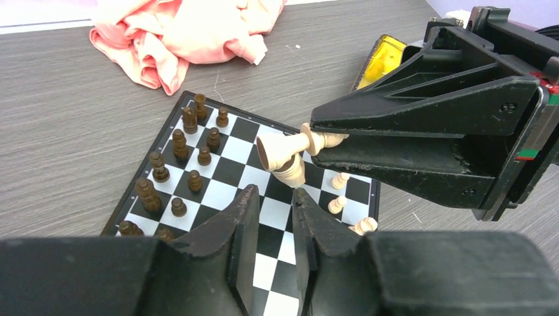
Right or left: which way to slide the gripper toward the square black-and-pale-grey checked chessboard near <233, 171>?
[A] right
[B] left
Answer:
[B] left
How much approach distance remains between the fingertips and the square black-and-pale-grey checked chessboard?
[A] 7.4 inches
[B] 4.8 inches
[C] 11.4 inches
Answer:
[B] 4.8 inches
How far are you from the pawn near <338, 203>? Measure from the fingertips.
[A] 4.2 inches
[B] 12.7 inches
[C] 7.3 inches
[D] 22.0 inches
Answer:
[C] 7.3 inches
